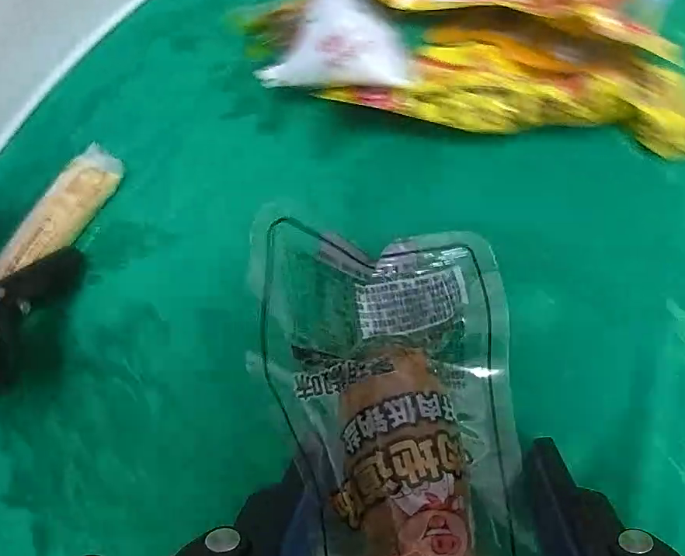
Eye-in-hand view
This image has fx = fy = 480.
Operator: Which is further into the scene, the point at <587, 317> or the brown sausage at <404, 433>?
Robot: point at <587, 317>
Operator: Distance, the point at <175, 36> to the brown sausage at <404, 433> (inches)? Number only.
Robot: 11.0
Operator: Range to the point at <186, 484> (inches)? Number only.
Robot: 5.1
